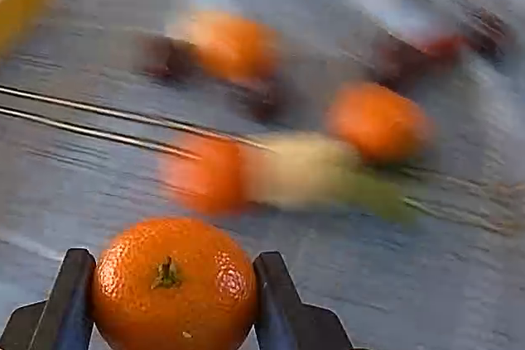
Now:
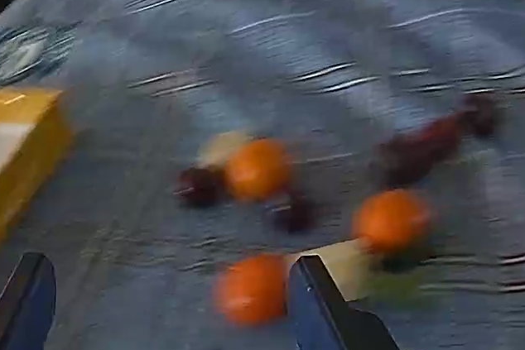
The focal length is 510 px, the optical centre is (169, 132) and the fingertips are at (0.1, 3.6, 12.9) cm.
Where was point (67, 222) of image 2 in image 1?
[29, 88]
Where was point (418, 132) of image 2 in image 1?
[416, 39]
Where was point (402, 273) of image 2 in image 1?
[383, 181]
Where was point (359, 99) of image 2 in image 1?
out of view
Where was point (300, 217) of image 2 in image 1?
[277, 106]
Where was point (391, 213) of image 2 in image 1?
[376, 117]
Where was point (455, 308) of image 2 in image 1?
[437, 233]
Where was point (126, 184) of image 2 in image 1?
[97, 55]
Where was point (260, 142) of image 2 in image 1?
[244, 27]
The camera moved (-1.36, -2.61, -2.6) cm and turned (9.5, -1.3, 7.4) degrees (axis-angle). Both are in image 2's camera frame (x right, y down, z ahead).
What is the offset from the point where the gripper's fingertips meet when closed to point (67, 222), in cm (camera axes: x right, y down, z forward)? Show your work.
Match in image 1: (29, 88)
Lens distortion: too large to triangulate
Depth ≈ 33.8 cm
Right of the camera ≈ -6.9 cm
Down from the camera ≈ 6.1 cm
From the fingertips = (right, down, depth) - fingertips = (-6.9, 6.1, 33.8) - (0.1, 3.6, 12.9) = (-7.0, 2.5, 20.9) cm
Would the fingertips close on that exact spot? no
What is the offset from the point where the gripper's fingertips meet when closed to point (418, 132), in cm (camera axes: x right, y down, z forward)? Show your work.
Match in image 1: (416, 39)
Lens distortion: too large to triangulate
Depth ≈ 27.3 cm
Right of the camera ≈ 14.6 cm
Down from the camera ≈ 0.0 cm
From the fingertips = (right, down, depth) - fingertips = (14.6, 0.0, 27.3) - (0.1, 3.6, 12.9) = (14.5, -3.6, 14.4) cm
Would the fingertips close on that exact spot? no
